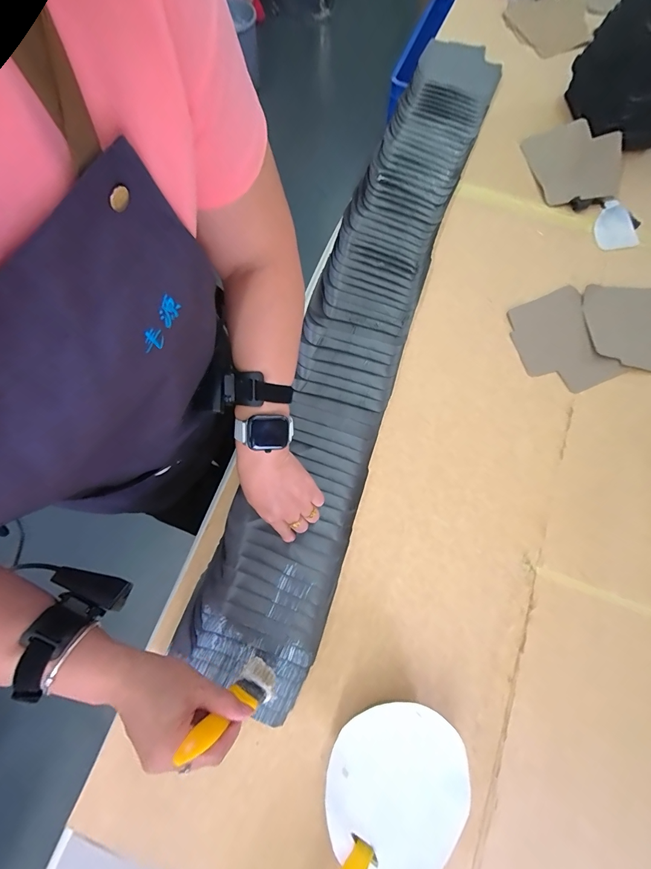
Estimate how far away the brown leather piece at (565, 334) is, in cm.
56.8
